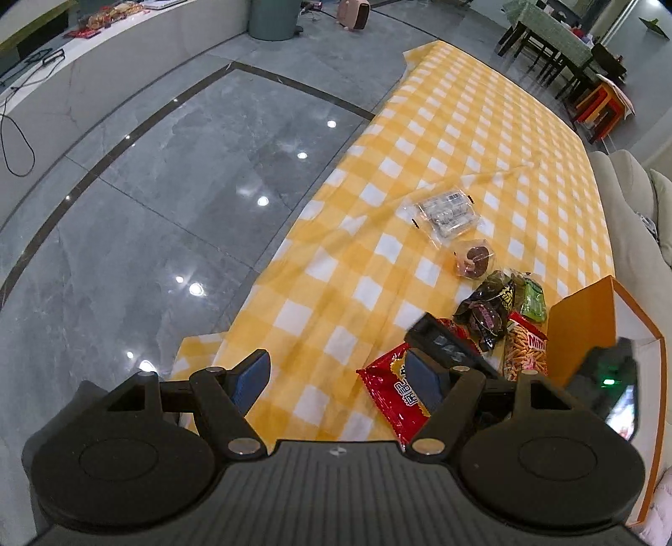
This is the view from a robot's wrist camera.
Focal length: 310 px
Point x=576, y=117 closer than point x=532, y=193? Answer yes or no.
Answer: no
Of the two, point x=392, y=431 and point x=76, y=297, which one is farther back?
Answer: point x=76, y=297
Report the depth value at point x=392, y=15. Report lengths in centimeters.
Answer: 187.8 centimetres
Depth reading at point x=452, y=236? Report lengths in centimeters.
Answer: 35.9 centimetres
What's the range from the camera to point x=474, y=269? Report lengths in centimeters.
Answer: 32.6 centimetres
